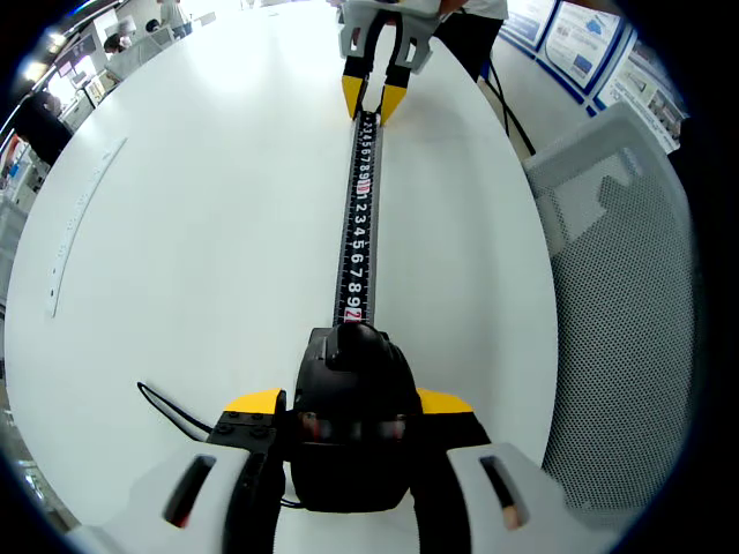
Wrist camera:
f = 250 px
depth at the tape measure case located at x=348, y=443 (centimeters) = 6
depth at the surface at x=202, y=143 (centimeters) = 19
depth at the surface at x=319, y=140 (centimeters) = 20
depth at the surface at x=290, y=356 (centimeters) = 14
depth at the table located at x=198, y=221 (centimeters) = 16
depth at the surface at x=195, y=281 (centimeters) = 15
